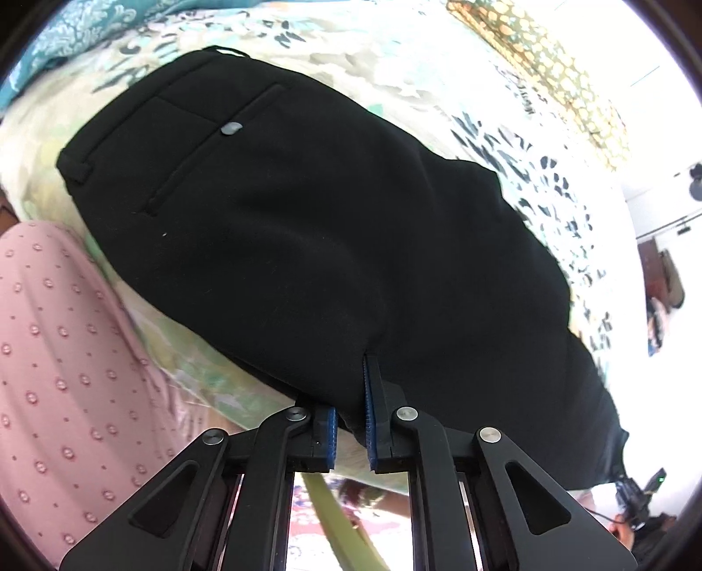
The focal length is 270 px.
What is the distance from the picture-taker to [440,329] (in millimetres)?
160

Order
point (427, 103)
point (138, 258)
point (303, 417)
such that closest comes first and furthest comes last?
point (303, 417)
point (138, 258)
point (427, 103)

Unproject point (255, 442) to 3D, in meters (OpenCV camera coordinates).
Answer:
(-0.025, 0.042, 0.063)

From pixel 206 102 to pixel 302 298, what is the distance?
0.444ft

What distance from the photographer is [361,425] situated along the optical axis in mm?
99

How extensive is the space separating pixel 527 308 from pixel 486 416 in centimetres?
9.5

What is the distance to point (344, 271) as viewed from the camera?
0.421 feet

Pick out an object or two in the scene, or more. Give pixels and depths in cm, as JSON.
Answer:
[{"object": "black dress pants", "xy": [333, 245], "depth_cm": 13.2}]

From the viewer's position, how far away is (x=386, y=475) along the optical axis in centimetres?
15.2

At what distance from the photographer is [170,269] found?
105 mm

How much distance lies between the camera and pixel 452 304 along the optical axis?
167 millimetres

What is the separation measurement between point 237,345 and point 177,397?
0.12m

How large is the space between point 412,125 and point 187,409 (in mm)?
350

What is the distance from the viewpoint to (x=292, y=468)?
0.212ft

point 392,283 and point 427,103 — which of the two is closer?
point 392,283

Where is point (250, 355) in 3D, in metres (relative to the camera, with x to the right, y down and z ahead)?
(-0.038, 0.026, 0.101)

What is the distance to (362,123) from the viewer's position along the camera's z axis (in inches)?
6.22

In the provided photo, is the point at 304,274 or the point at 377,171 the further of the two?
the point at 377,171
